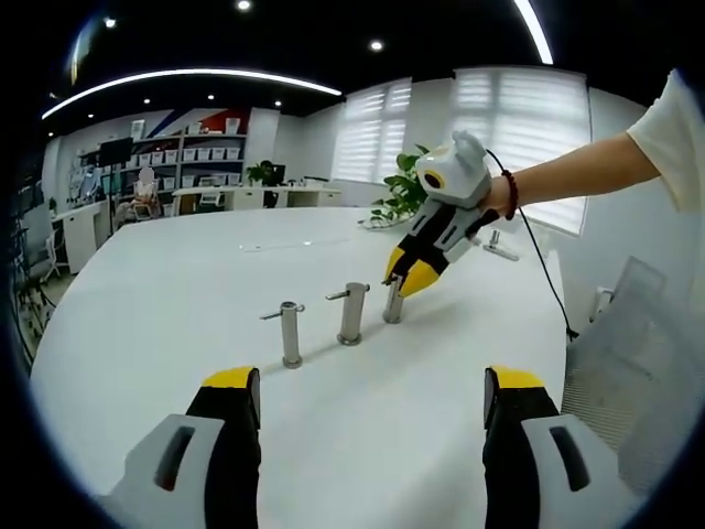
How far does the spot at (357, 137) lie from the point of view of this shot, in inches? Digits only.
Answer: 147.1
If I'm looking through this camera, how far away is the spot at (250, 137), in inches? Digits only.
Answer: 167.0
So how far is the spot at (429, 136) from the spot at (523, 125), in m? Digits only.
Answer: 1.286
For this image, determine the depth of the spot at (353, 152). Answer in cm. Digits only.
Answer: 385.4
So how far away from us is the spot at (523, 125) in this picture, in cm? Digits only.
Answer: 173.2
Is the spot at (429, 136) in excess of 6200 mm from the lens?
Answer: No.
